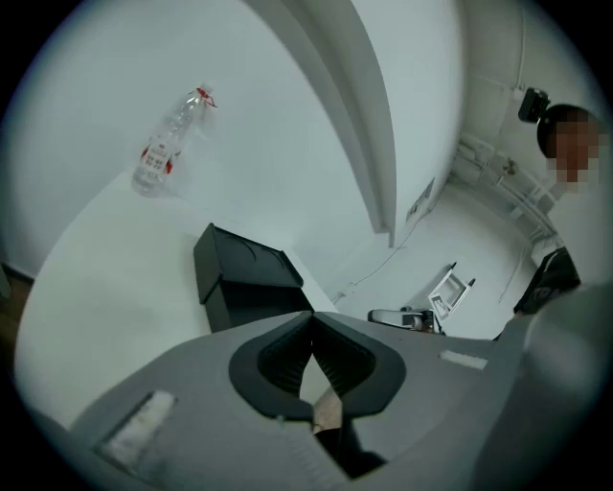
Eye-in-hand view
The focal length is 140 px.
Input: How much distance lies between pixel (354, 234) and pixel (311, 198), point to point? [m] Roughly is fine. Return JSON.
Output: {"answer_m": 0.68}
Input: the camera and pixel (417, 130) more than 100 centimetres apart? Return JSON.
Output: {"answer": false}
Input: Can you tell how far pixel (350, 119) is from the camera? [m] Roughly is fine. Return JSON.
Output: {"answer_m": 0.47}
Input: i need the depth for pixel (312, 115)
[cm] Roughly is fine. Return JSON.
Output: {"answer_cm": 41}
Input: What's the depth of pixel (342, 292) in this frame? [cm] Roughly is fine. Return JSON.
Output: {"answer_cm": 201}
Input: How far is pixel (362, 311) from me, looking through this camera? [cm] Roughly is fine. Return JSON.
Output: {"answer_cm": 185}
